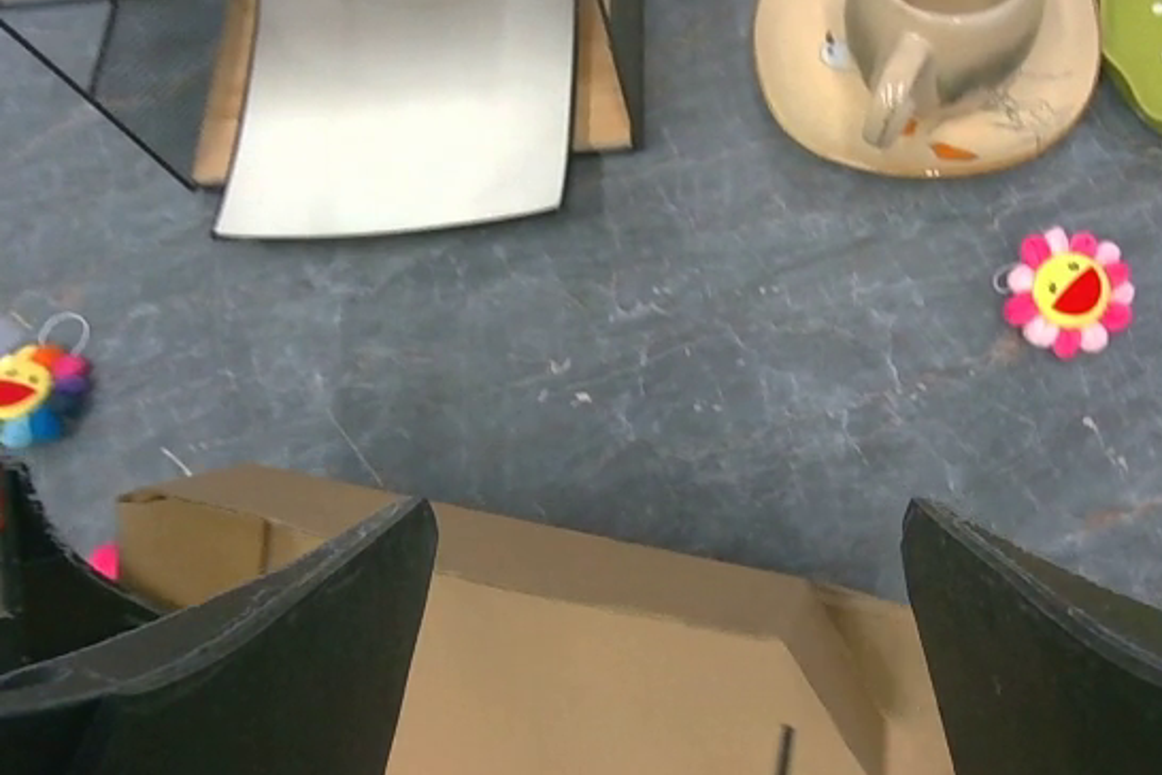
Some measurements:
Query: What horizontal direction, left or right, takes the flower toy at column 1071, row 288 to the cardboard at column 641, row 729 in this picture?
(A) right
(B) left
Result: B
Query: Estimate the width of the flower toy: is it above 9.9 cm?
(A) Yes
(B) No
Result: B
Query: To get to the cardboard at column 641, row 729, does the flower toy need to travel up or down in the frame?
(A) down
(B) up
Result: A
